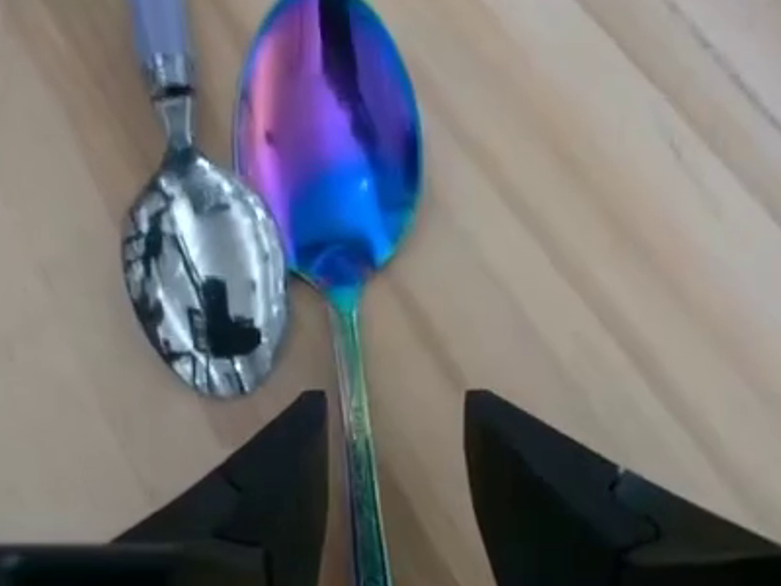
If the silver-bowled spoon at x=204, y=272 were mistakenly moved to exactly where the iridescent spoon at x=327, y=127 is, would it shift to the left or right? Answer: right
In a horizontally mirrored copy of this shot, the iridescent spoon at x=327, y=127 sits on which side of the silver-bowled spoon at x=204, y=272, right or left? Answer: left
